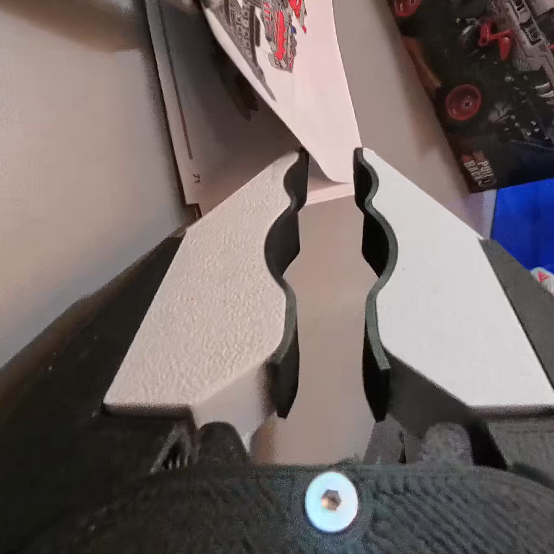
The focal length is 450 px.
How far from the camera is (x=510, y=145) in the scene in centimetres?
34.8

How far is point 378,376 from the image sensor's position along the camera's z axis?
7.6 cm

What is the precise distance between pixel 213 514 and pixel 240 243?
50mm

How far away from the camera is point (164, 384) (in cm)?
7.3

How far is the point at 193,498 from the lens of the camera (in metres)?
0.06

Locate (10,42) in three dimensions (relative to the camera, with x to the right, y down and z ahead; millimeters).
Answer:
(-60, -54, 101)

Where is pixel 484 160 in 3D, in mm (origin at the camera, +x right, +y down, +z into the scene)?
(189, -106, 370)

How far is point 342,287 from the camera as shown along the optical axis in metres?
0.20

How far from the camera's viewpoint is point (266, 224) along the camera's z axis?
3.85 inches

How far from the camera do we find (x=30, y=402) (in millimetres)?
73

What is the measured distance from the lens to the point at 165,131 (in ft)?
0.44

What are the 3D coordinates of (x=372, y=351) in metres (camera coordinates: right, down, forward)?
(0.016, 0.011, 0.074)

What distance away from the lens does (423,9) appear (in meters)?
0.29
